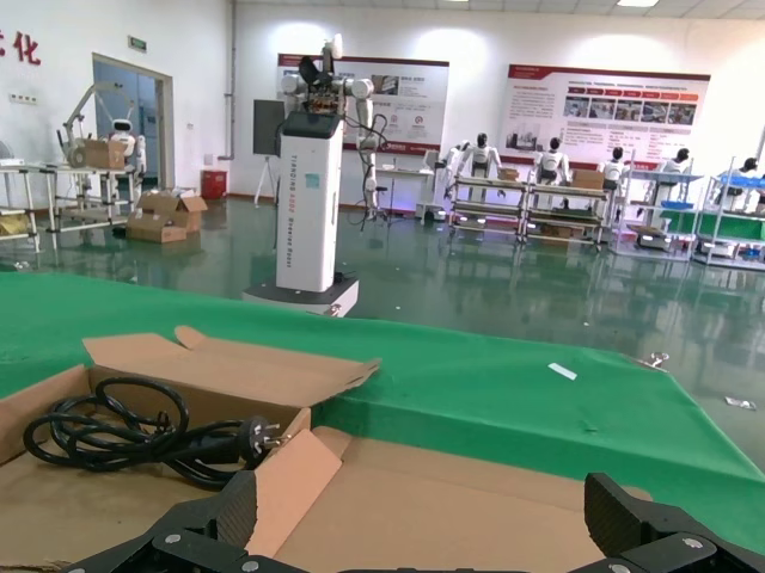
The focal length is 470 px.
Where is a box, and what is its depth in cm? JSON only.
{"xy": [586, 179], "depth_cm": 576.2}
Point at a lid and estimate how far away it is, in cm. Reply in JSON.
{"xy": [258, 373], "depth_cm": 58.4}
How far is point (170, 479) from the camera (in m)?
0.399
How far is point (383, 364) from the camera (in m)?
0.649
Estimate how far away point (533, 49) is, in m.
5.962
